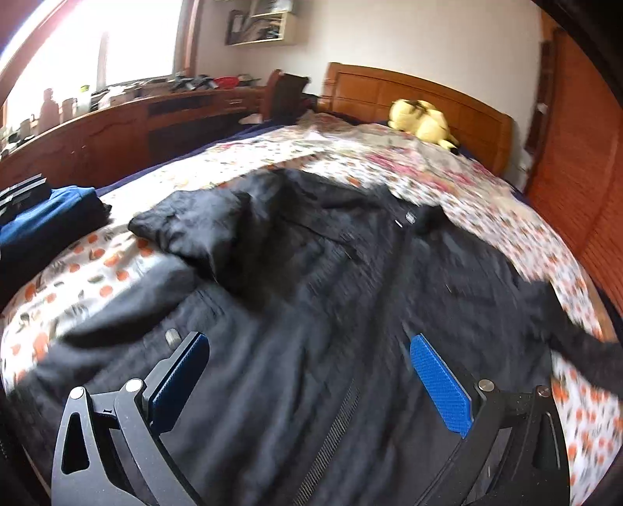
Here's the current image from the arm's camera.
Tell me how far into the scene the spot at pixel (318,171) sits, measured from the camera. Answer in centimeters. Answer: The spot at pixel (318,171) is at a depth of 59 cm.
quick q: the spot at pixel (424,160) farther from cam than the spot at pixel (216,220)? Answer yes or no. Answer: yes
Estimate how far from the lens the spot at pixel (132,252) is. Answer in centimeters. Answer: The spot at pixel (132,252) has a depth from the camera of 27 cm.
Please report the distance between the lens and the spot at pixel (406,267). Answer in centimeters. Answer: Looking through the camera, the spot at pixel (406,267) is about 32 cm away.
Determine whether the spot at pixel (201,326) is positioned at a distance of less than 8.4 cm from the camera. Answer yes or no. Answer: no
